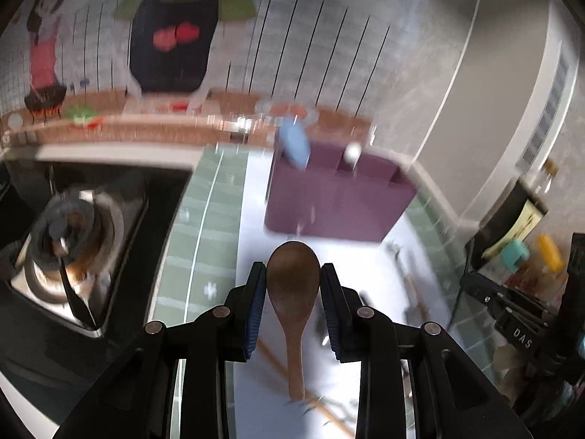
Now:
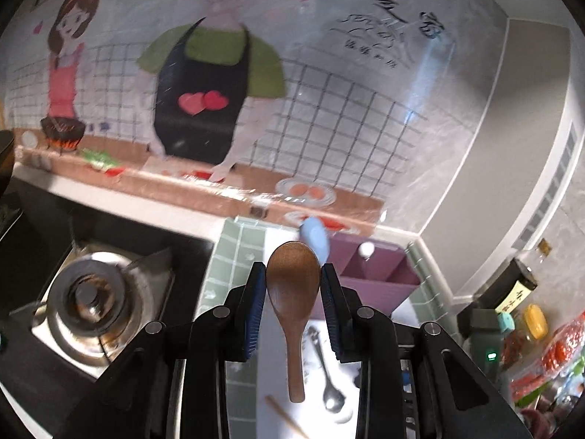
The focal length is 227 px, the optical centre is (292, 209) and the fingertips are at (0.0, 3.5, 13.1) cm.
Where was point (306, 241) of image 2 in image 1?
[284, 146]
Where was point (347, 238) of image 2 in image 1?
[331, 142]
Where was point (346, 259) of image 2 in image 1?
[331, 167]
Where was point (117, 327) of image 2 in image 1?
[85, 256]
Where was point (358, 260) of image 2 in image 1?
[344, 166]
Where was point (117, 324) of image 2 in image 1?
[86, 252]
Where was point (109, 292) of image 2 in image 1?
[81, 224]
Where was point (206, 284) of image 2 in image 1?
[181, 207]
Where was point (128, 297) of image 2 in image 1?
[99, 225]
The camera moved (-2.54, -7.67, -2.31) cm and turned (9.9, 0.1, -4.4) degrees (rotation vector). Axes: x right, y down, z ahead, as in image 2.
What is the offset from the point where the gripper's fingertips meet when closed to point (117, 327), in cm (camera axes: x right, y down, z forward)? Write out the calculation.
Match in image 1: (85, 256)
Lens distortion: too large to triangulate
Estimated depth ≈ 18.1 cm
Right of the camera ≈ -20.8 cm
Down from the camera ≈ 14.0 cm
Offset = (right, down, depth) - fingertips = (-20.8, 14.0, 18.1) - (0.0, 3.5, 13.1) = (-20.8, 10.5, 5.0) cm
Between the fingers? no
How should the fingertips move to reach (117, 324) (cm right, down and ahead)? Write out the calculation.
Match in image 1: (86, 252)
Lens distortion: too large to triangulate
Estimated depth ≈ 18.3 cm
Right of the camera ≈ -20.6 cm
Down from the camera ≈ 13.6 cm
Offset = (right, down, depth) - fingertips = (-20.6, 13.6, 18.3) - (0.0, 3.5, 13.1) = (-20.6, 10.1, 5.2) cm
Between the fingers? no
